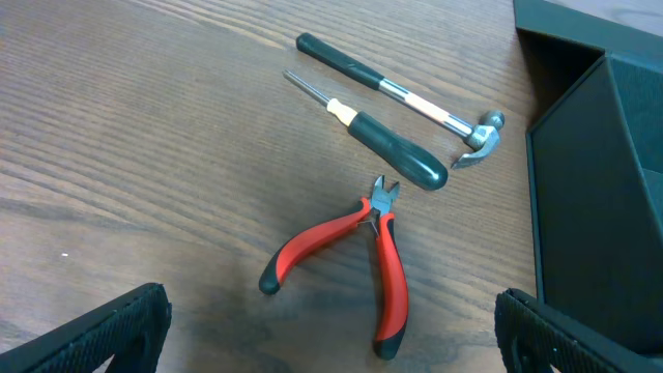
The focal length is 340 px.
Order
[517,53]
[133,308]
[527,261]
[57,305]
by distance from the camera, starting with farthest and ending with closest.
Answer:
[517,53]
[527,261]
[57,305]
[133,308]

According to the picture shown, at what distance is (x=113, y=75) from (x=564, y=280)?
32.4cm

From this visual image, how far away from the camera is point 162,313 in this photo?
9.4 centimetres

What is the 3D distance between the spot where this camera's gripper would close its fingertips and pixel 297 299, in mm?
93

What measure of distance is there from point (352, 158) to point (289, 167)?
0.148 ft

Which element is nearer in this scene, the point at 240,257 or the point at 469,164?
the point at 240,257

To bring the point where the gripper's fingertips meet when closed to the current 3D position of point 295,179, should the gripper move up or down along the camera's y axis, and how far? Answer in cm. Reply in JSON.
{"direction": "up", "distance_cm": 3.9}

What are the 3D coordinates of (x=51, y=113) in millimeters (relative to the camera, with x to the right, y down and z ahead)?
(-184, -48, 216)

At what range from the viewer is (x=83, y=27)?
25.9cm

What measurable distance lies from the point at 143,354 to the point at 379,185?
168 mm

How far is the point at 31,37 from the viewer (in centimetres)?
24.5

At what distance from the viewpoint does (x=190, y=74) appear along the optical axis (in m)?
0.252

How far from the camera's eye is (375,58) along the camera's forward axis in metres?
0.298

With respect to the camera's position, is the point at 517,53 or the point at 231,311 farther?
the point at 517,53

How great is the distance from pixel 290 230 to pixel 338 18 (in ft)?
0.734

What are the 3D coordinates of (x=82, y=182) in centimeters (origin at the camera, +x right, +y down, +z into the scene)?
(-14.8, -0.3, 19.5)

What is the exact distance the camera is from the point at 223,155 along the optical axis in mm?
221

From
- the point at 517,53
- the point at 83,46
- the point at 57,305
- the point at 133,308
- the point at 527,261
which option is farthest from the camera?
the point at 517,53

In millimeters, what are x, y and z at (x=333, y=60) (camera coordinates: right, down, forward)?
(-1, -104, 276)

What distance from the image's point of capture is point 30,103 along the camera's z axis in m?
0.217

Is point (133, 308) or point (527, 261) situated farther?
point (527, 261)

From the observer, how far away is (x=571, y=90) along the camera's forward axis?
0.752ft

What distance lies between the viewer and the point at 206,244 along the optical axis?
18.9cm

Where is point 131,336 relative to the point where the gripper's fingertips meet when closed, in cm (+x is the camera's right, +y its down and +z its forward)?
(-4.7, 0.1, -1.7)

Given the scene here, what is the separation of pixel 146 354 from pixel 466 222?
0.197 meters

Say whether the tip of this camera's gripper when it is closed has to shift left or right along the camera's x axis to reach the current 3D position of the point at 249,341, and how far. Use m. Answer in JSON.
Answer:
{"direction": "left", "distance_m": 0.042}

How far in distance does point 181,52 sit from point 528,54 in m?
0.332
